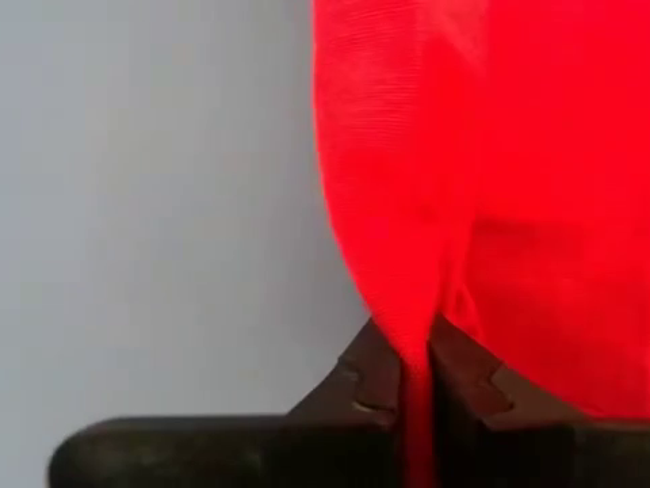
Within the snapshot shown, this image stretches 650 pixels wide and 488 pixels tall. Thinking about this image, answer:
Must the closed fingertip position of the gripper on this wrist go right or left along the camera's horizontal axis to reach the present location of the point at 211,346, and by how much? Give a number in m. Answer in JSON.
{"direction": "left", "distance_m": 0.057}

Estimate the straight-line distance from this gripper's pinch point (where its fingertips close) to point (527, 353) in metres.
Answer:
0.03

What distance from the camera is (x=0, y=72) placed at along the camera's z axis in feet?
0.54

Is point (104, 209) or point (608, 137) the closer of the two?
point (608, 137)

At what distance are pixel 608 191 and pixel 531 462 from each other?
84mm

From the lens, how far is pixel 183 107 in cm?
14.1

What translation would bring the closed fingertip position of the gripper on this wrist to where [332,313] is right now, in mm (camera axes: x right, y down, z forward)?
(-18, 1, 23)

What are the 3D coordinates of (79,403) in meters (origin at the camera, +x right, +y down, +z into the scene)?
(-0.091, 0.059, 0.172)

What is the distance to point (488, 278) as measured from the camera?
0.366ft

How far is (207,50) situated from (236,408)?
11.2cm

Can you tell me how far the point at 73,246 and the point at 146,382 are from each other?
0.05 metres

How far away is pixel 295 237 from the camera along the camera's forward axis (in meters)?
0.13

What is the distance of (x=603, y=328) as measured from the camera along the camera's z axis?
0.344 feet

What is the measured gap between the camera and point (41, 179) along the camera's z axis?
0.540ft

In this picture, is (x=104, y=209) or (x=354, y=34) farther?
(x=104, y=209)

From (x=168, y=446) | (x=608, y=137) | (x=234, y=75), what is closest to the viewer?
(x=168, y=446)

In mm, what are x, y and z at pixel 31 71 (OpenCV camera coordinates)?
(-100, -59, 160)

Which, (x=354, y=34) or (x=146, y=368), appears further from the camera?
(x=146, y=368)

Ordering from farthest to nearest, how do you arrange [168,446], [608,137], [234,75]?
1. [234,75]
2. [608,137]
3. [168,446]

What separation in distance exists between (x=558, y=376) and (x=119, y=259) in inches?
5.56

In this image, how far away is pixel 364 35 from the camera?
10.9 centimetres

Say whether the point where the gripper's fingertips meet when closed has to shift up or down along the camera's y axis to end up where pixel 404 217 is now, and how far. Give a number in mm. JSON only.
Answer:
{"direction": "up", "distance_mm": 26}

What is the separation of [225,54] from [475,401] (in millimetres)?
118

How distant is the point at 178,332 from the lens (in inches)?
5.97

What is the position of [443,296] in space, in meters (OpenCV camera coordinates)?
(0.029, 0.013, 0.105)

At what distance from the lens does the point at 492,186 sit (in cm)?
10.9

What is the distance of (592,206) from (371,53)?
66 mm
